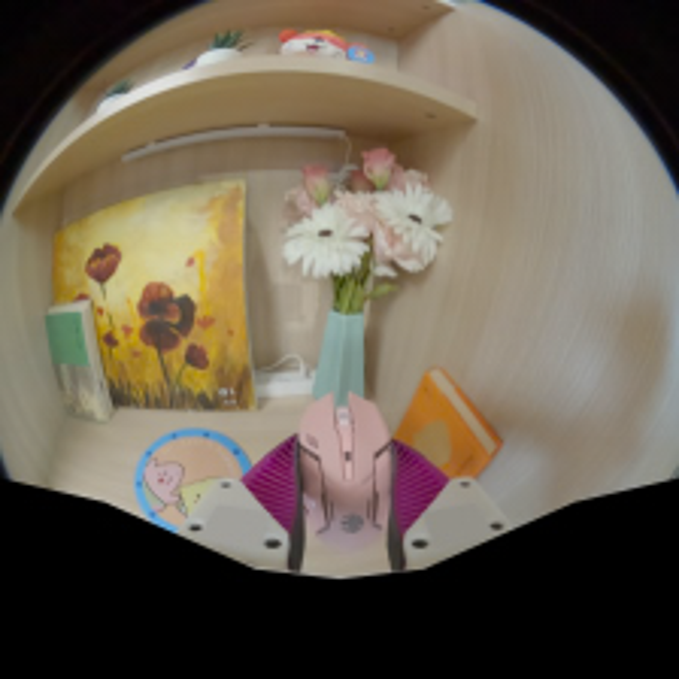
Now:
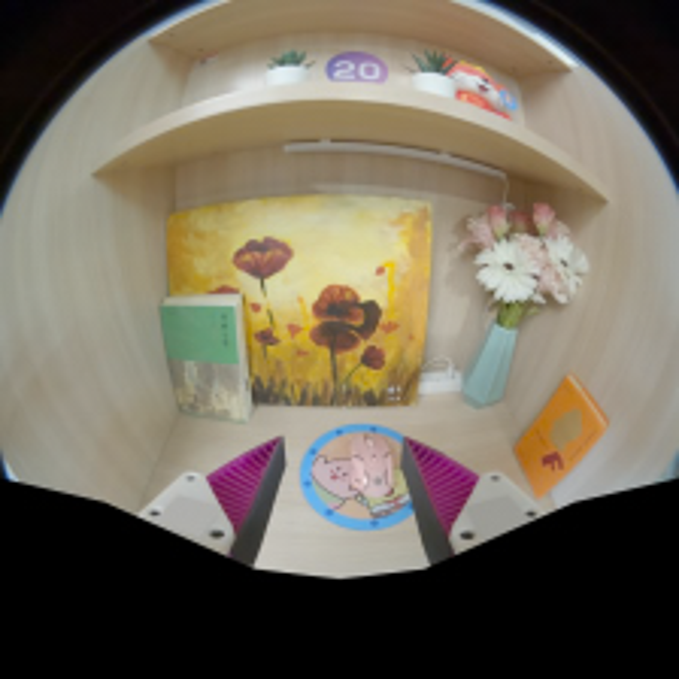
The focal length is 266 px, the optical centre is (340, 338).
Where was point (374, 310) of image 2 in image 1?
[188, 305]
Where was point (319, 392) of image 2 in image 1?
[158, 394]
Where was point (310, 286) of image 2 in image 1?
[135, 286]
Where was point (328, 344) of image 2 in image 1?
[154, 343]
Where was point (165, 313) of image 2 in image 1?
[48, 322]
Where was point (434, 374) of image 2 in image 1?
[285, 374]
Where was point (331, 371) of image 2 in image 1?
[162, 372]
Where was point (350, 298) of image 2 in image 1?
[165, 294]
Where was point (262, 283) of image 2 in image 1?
[102, 287]
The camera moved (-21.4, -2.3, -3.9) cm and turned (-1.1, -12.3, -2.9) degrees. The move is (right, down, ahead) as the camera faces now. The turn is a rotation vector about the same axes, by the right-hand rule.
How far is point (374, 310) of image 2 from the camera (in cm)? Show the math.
In image 1: (188, 305)
Lens distortion: too large to triangulate
Estimated depth ≈ 45.7 cm
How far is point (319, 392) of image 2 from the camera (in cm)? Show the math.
In image 1: (158, 394)
Lens distortion: too large to triangulate
Estimated depth ≈ 51.4 cm
